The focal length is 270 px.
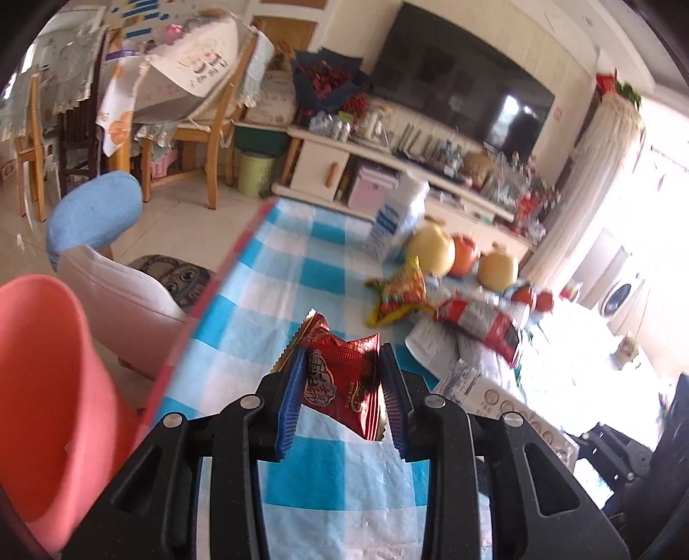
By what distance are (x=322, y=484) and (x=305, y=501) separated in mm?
19

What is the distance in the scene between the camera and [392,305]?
0.946ft

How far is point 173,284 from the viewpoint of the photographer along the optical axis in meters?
0.465

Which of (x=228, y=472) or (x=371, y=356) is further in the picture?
(x=371, y=356)

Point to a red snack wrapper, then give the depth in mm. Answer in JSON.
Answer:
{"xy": [345, 379], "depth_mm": 106}

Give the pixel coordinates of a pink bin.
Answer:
(48, 388)

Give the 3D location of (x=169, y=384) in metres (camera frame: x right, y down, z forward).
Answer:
(-0.132, 0.075, 0.155)

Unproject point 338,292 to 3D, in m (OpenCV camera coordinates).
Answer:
(-0.009, 0.009, 0.315)

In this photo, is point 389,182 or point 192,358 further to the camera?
point 389,182

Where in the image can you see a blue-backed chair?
[95,216]

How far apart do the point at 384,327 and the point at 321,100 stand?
1.299 metres

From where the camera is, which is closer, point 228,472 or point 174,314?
point 228,472

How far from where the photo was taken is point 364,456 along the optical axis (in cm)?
17.2

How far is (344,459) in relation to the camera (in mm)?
166

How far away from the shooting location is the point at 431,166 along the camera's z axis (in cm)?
141.6

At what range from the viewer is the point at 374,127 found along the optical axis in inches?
47.65

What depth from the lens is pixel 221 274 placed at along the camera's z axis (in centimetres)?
26.7

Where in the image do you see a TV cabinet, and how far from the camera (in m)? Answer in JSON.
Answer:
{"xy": [388, 172], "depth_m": 1.355}

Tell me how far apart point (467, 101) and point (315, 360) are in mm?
1805

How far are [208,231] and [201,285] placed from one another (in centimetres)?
71.9

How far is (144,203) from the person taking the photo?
107.3cm
